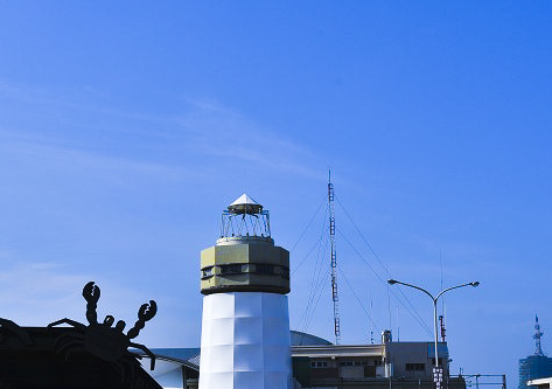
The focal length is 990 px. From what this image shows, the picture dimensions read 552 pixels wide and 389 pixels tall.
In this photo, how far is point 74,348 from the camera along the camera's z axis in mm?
19430

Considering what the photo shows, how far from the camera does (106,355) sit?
1906cm

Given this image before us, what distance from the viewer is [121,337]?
1931cm

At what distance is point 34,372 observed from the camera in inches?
1080

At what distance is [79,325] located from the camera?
63.0ft
